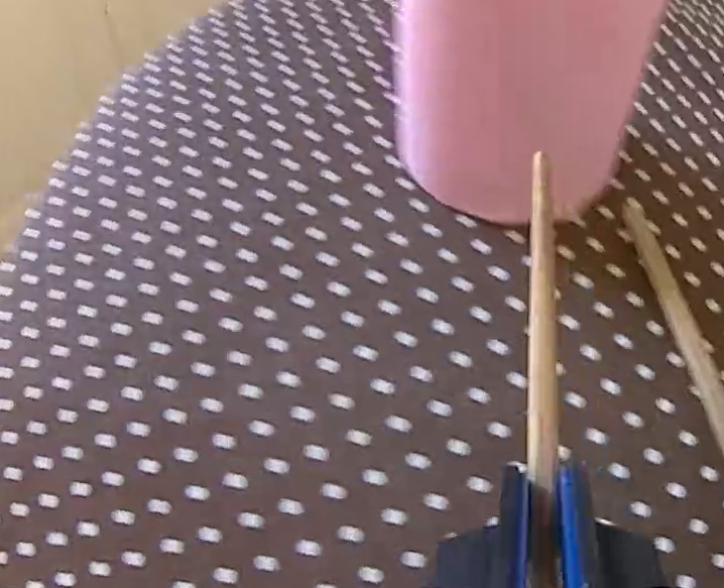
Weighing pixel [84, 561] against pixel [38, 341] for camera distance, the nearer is pixel [84, 561].
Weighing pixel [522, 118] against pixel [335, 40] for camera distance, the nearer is pixel [522, 118].
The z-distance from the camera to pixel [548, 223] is 0.159m.
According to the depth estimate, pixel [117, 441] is 0.171m from the camera.
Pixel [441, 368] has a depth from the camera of 0.175m.
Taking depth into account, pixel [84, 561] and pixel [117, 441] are 0.037m apart.
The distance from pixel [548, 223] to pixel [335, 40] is 0.162m.
